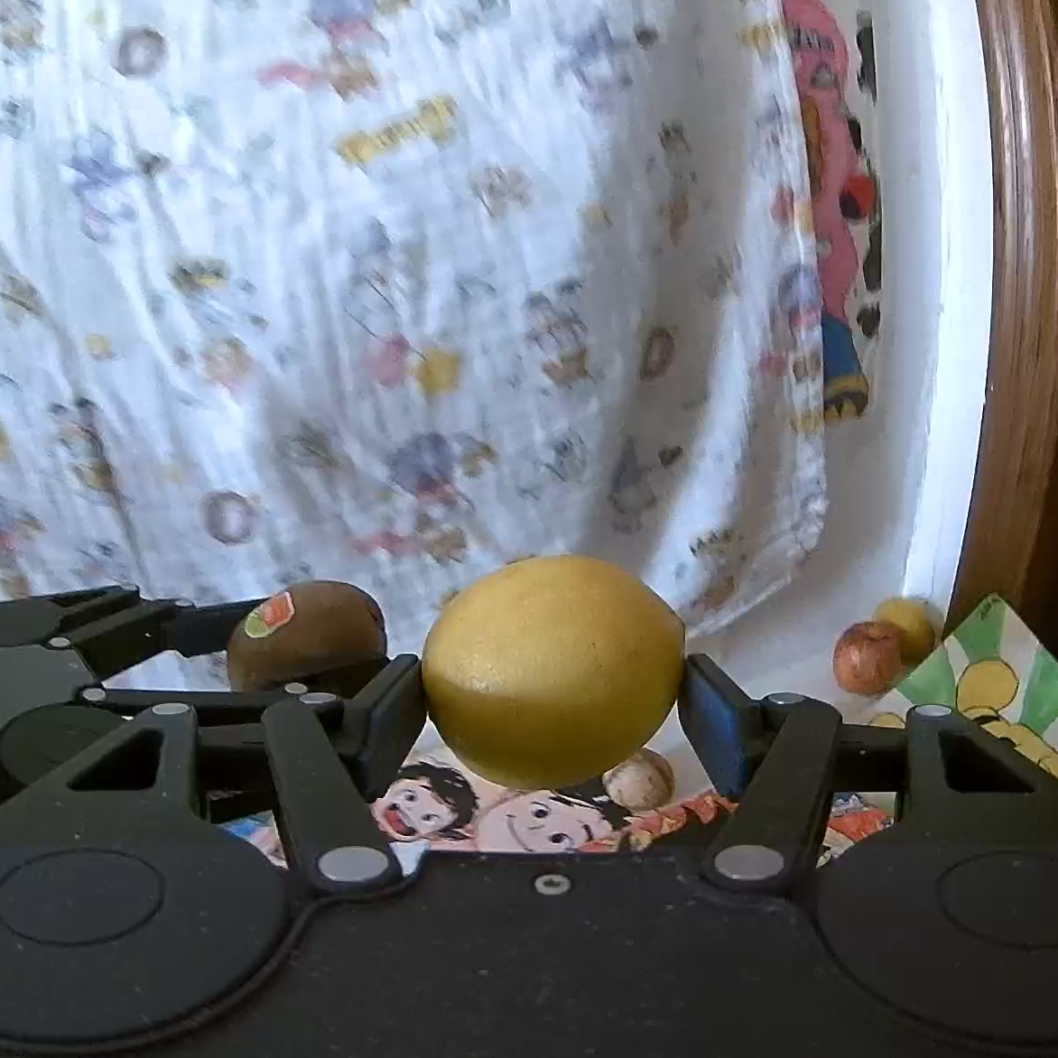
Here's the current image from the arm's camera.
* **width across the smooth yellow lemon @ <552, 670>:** 5.2 centimetres
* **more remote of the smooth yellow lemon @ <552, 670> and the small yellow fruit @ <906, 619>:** The small yellow fruit
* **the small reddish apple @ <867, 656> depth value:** 54.1 centimetres
